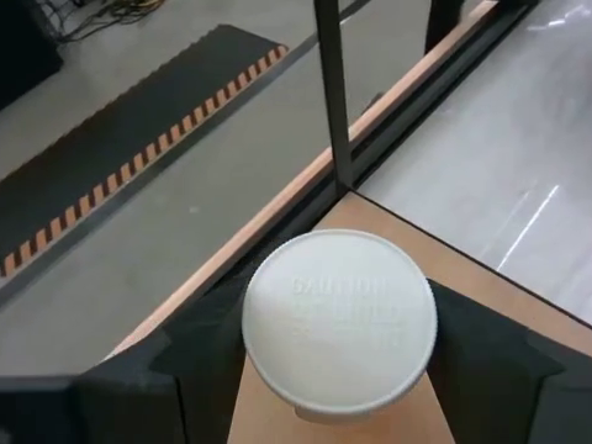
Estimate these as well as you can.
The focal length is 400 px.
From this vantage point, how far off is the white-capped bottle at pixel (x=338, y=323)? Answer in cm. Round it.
9 cm
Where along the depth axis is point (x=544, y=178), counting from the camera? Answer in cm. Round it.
26 cm
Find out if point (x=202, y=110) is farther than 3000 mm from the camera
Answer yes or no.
no
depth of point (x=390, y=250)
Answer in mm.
95 mm
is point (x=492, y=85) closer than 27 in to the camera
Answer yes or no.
yes
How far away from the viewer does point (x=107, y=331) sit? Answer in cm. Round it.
110 cm
